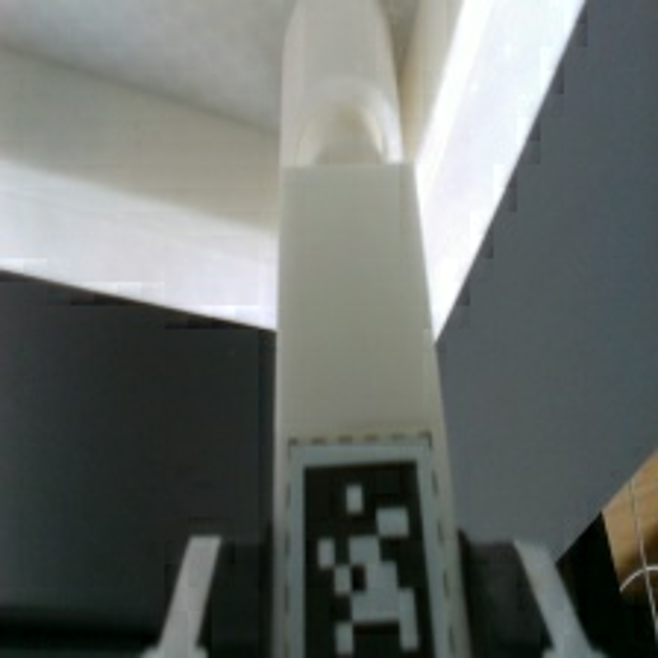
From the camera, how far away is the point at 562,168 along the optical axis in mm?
166

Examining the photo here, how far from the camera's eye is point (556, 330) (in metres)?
0.210

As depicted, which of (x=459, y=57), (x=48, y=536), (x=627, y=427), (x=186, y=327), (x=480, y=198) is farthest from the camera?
(x=48, y=536)

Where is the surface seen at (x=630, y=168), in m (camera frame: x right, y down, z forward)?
(0.106, -0.031, 0.167)

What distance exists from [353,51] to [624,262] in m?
0.137

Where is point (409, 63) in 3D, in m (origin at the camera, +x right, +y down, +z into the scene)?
(0.022, -0.042, 0.134)

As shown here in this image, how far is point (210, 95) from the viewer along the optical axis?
14.3 centimetres

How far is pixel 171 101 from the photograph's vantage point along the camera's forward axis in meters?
0.143

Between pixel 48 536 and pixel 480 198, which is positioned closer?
pixel 480 198

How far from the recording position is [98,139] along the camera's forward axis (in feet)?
0.431

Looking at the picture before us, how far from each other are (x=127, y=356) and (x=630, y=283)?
0.720 feet

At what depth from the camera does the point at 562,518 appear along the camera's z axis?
0.997 feet

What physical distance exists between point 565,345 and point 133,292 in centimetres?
18.4

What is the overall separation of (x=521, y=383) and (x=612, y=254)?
0.184 feet

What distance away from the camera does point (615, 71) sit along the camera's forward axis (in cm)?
14.8

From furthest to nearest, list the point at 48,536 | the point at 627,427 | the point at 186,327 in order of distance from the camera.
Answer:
the point at 48,536 → the point at 627,427 → the point at 186,327

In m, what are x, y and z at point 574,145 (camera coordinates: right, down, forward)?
(0.083, -0.035, 0.161)

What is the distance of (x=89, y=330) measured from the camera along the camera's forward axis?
7.96 inches

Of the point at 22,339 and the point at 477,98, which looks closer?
the point at 477,98

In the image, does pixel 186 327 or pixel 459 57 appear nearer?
pixel 459 57

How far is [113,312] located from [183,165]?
0.268 ft

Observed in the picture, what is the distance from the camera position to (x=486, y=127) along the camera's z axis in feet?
0.394

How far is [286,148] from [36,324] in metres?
0.141
